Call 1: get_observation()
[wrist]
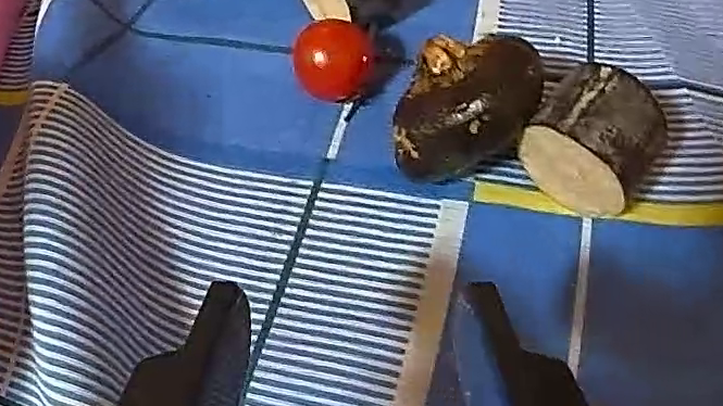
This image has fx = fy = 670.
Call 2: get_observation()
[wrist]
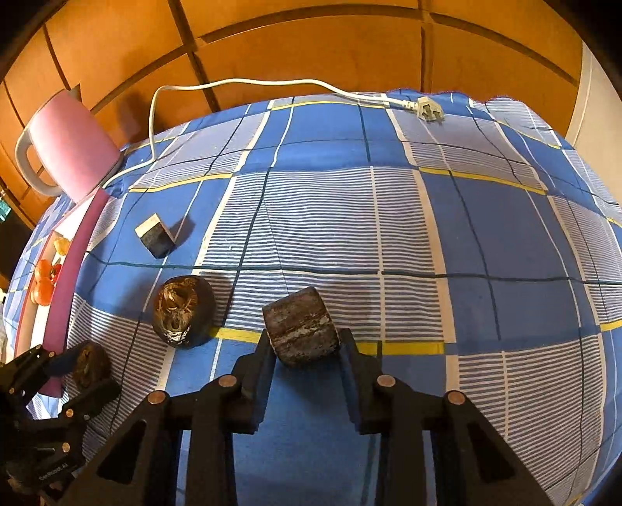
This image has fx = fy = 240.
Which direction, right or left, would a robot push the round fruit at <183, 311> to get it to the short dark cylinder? Right
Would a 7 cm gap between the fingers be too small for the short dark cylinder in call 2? No
